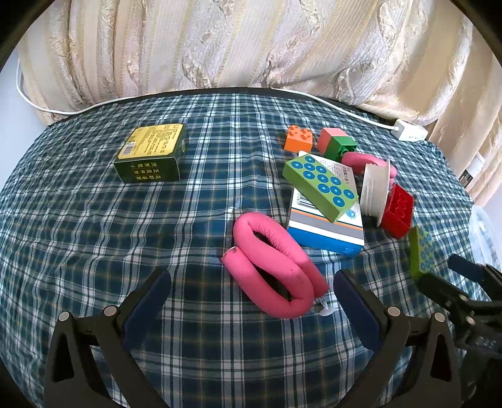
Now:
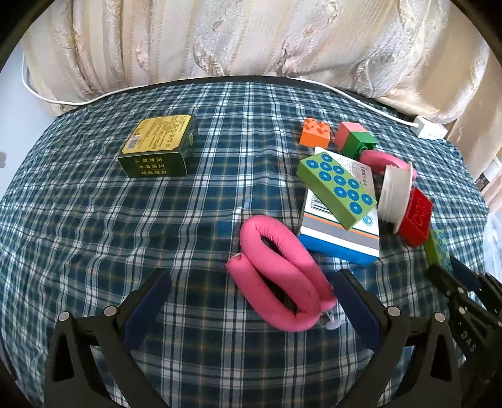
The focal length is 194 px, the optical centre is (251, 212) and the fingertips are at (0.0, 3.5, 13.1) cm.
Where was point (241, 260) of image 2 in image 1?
[236, 253]
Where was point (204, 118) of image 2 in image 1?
[194, 127]
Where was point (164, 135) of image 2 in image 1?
[158, 142]
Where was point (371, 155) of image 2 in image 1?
[352, 156]
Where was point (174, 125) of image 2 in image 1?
[167, 133]
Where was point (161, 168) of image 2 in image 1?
[155, 173]
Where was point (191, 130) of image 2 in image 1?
[183, 138]
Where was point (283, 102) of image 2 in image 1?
[268, 112]
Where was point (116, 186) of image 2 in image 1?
[112, 191]
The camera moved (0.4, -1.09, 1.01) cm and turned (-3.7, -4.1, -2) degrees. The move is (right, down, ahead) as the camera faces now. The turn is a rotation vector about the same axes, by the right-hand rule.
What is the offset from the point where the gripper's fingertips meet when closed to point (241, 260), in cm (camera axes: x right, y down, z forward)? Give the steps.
In image 1: (236, 253)
Lens distortion: small
Corrected for the turn = (236, 253) rotated by (3.7, 4.1, 2) degrees = (249, 240)
Shift in y = 240 - 260 = -20 px
Pixels from centre = 240 - 212 = 28 px
Depth = (focal length * move down - pixels from centre * move ahead) / shift = (194 * (-1.09) - 28 * 1.01) / (-20) = (-211.46 - 28.28) / (-20) = -239.74 / (-20) = 12.0 cm
Right of the camera = (x - centre x) * depth / focal length = (241 - 251) * 12.0 / 194 = -0.6 cm
Down from the camera = (y - centre y) * depth / focal length = (260 - 212) * 12.0 / 194 = 3.0 cm
From the fingertips = (right, down, depth) - fingertips = (-0.6, 3.0, 12.0) - (0.0, 3.5, 13.1) = (-0.6, -0.5, -1.1) cm
Between the fingers? yes
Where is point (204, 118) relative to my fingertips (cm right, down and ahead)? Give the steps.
In image 1: (194, 127)
Lens distortion: too large to triangulate
Depth by eye: about 22.6 cm
Right of the camera: about -6.2 cm
Down from the camera: about -12.4 cm
From the fingertips = (right, down, depth) - fingertips = (-6.2, -12.4, 22.6) - (0.0, 3.5, 13.1) = (-6.2, -15.9, 9.5) cm
Between the fingers? no
